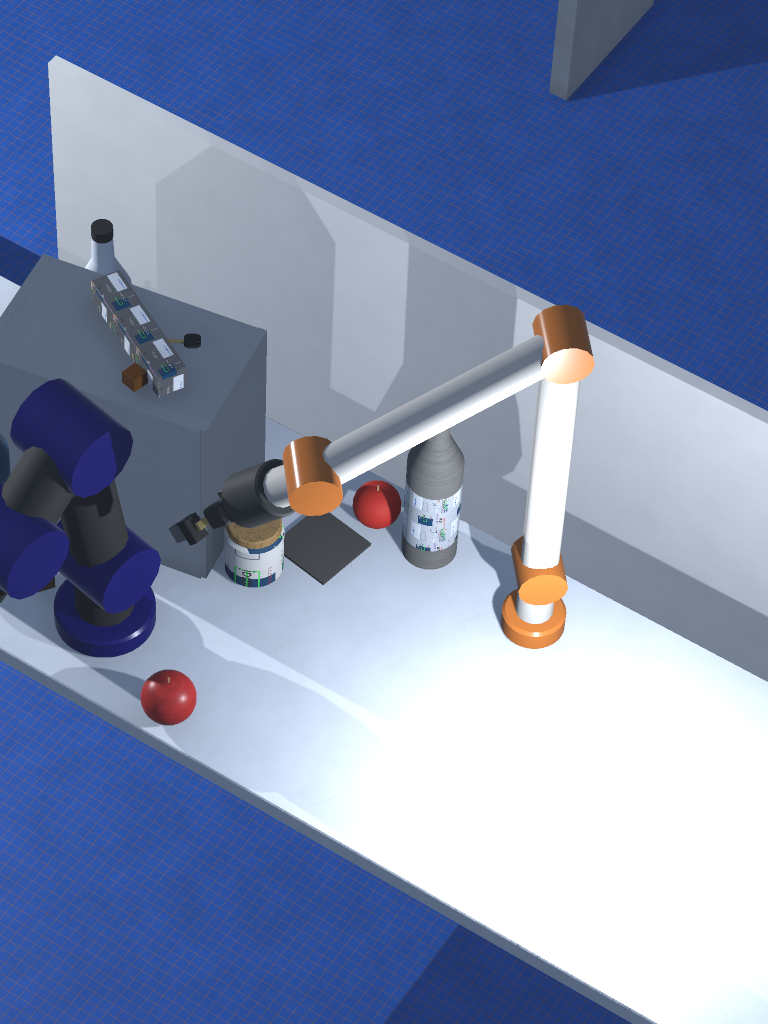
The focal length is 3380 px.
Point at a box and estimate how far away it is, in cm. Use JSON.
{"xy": [138, 333], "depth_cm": 438.1}
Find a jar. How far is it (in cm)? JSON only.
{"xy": [254, 553], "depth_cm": 449.8}
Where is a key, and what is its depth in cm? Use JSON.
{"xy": [188, 340], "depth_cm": 442.3}
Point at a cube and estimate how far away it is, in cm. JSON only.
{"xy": [134, 377], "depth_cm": 435.3}
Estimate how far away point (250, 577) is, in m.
4.538
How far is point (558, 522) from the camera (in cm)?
433.9
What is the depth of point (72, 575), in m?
4.390
